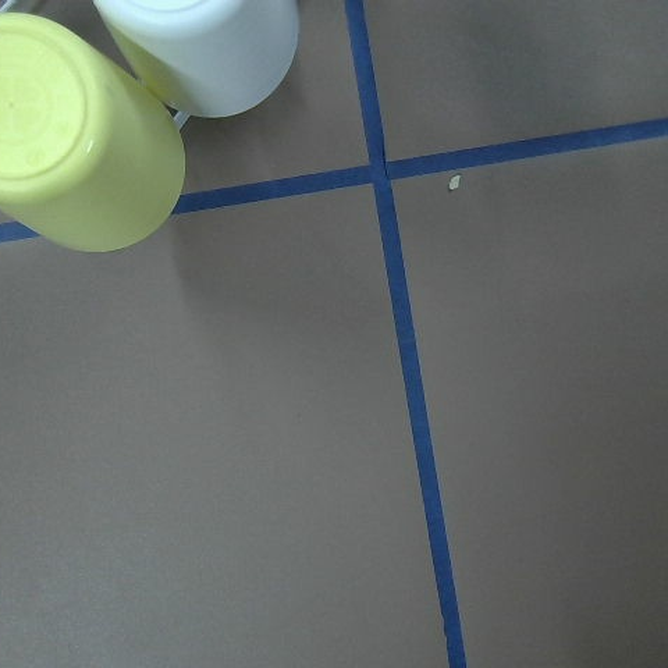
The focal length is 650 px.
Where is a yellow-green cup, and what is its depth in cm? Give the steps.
Location: (34, 121)
Edge pixels: (2, 209), (103, 56)
Size in pixels = √((103 - 2)² + (209 - 56)²) = 183 px
Real size ≈ 5.7 cm
Depth = focal length × real size / size in pixels = 650 × 5.7 / 183 = 20.2 cm
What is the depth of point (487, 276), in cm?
35.8
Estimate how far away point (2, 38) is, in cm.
19.0
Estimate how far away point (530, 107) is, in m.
0.354
